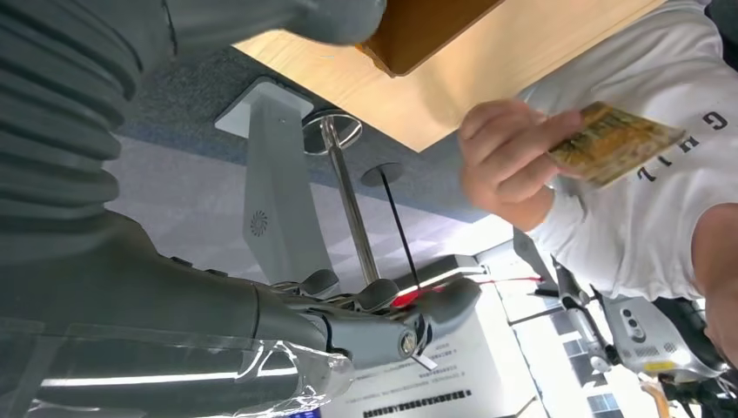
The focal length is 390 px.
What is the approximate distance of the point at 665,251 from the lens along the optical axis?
526mm

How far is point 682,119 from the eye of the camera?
0.521 metres

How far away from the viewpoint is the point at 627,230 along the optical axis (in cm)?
54.9

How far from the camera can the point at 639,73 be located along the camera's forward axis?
1.873 ft

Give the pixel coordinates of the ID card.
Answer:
[613,142]

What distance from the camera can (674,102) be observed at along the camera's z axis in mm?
528

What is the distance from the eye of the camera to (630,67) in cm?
57.7

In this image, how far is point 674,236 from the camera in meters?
0.517
